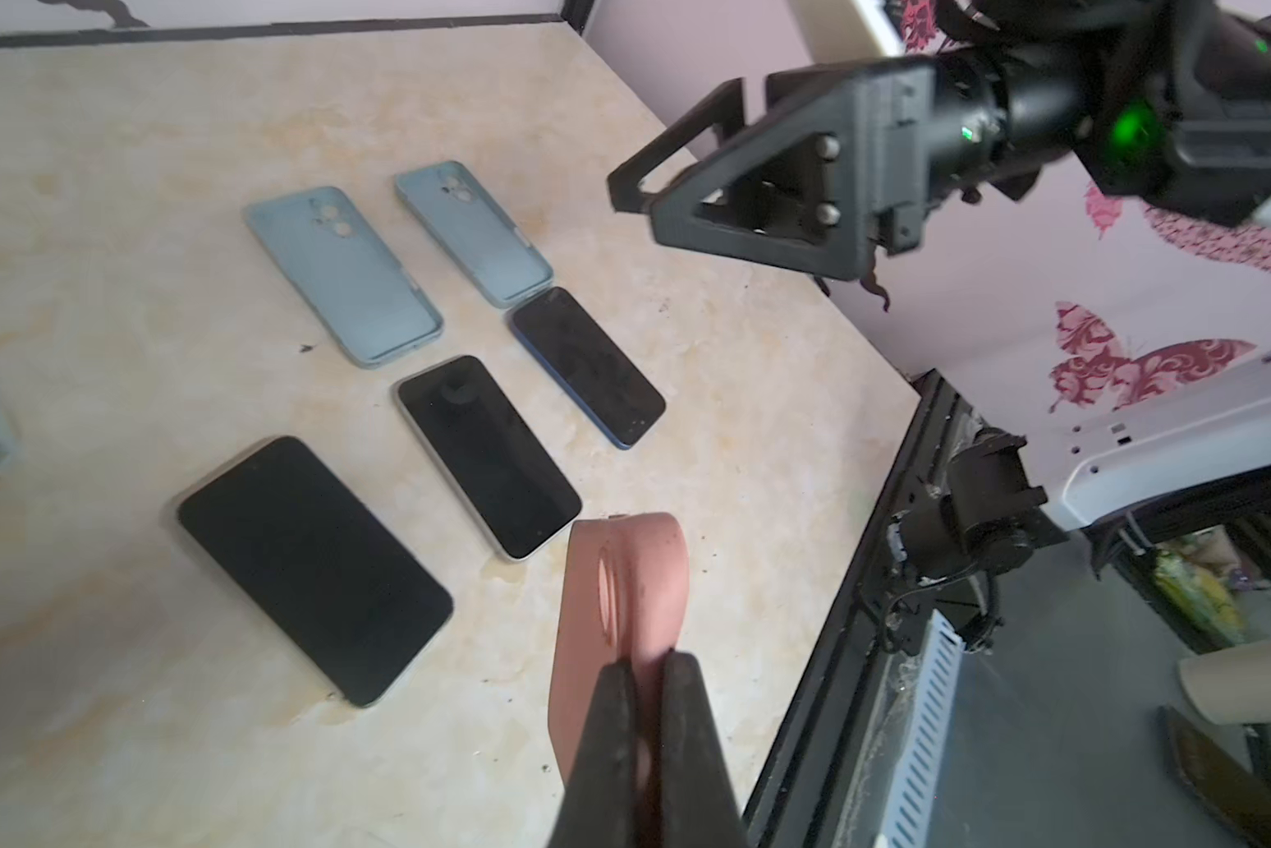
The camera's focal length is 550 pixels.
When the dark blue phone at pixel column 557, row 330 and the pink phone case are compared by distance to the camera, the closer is the pink phone case.
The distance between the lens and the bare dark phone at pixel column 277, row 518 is 31.6 cm.
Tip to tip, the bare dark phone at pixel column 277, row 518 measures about 14.6 cm.
